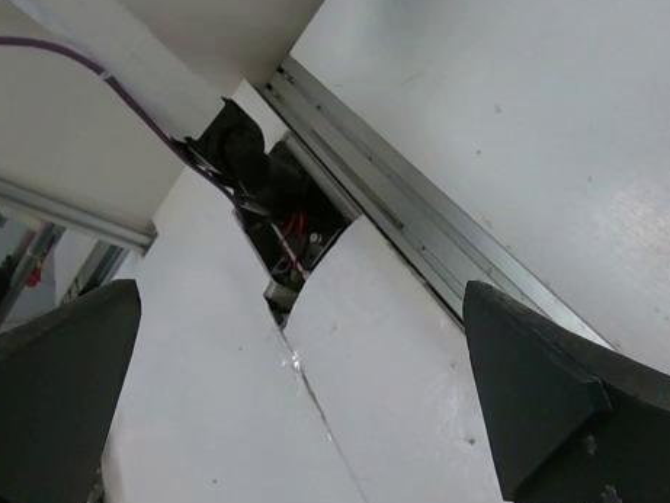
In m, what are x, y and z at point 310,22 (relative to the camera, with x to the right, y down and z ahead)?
(-0.037, -0.340, 0.827)

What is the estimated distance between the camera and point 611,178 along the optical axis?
389 millimetres

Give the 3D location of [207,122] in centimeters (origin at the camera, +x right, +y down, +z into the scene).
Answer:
(-11.9, -12.0, 52.3)

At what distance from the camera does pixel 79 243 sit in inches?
46.49

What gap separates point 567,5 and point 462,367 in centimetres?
30.5

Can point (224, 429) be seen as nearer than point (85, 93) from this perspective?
Yes

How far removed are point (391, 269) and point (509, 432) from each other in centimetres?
38.8

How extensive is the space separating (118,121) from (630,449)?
2.695ft

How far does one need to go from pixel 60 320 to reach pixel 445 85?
487 millimetres

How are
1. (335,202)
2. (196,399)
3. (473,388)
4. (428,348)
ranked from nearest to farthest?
1. (473,388)
2. (428,348)
3. (335,202)
4. (196,399)

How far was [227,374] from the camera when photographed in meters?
0.64

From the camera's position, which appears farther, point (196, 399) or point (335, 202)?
point (196, 399)

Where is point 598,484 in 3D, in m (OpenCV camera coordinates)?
(0.036, 0.031, 0.079)

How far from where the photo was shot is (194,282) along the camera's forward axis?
0.76 metres

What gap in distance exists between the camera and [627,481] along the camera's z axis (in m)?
0.07

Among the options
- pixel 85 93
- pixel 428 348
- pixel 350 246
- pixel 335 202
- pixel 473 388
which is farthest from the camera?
pixel 85 93

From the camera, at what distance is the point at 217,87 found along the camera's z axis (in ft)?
2.73

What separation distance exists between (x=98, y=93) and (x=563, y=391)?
31.03 inches

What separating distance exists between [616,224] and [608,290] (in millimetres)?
44

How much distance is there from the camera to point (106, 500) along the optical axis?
74.6 cm

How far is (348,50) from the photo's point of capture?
0.68 meters

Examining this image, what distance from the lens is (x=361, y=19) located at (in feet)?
2.23
